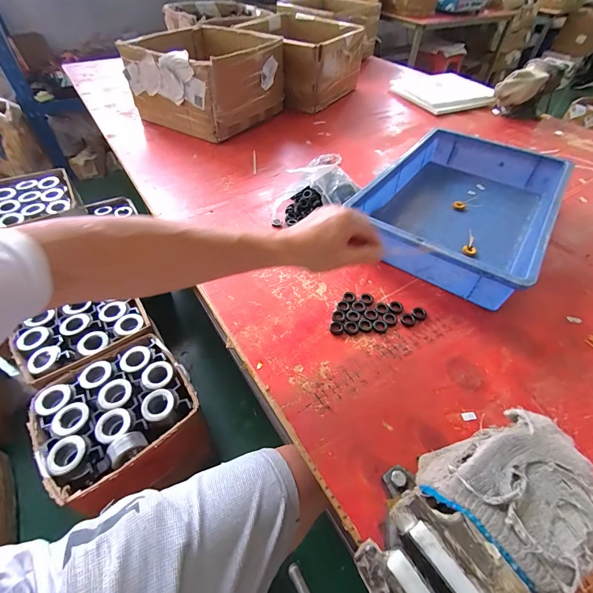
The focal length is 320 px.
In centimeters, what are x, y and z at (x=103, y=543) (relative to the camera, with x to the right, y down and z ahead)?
(-21.4, 27.3, 34.9)

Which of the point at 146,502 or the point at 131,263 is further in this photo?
the point at 146,502

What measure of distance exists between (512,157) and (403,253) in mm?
425

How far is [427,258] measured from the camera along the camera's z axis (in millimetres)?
479

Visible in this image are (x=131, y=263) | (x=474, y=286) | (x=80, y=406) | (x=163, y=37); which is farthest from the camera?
(x=163, y=37)

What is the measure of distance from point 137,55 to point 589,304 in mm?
1099

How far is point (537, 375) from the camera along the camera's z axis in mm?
413

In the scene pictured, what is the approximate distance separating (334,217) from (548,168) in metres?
0.603

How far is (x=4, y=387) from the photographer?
1188 mm

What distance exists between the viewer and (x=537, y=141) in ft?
2.955

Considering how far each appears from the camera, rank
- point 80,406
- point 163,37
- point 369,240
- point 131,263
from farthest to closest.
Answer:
point 163,37 > point 80,406 > point 369,240 > point 131,263

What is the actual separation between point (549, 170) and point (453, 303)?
0.441 meters

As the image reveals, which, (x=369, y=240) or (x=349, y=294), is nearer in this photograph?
(x=369, y=240)

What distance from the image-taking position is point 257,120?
0.909 meters

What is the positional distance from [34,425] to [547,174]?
1309mm

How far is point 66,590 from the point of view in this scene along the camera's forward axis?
0.315 meters

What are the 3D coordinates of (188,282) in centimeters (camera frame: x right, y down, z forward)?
(-11.7, -1.5, 34.3)

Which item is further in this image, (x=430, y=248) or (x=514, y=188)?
(x=514, y=188)

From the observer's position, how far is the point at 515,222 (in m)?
0.620

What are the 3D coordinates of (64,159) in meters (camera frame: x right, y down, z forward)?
(-1.622, -0.958, 2.204)

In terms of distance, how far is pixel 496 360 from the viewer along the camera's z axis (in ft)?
1.394

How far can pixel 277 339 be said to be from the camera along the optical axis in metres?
0.438

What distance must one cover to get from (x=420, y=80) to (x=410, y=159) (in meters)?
0.710
